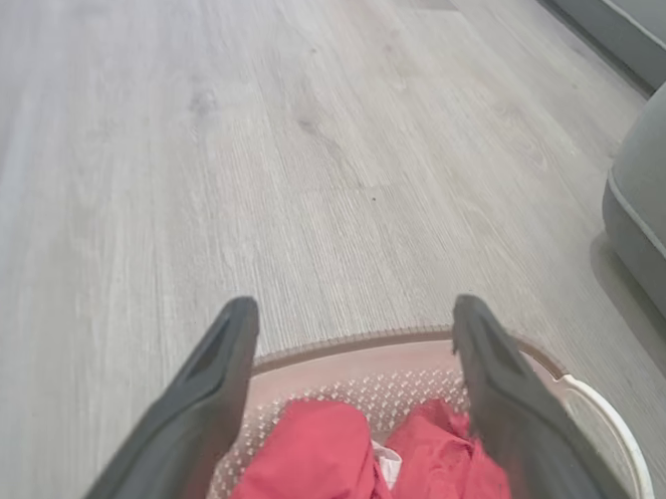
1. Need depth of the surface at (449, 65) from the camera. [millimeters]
1035 mm.
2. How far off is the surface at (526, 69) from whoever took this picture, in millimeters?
1072 mm.
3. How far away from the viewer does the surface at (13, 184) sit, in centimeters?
66.8 cm.
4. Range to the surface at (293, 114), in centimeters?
84.8 cm.
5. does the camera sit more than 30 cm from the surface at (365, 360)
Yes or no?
Yes.
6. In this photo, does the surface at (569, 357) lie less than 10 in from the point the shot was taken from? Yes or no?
No.
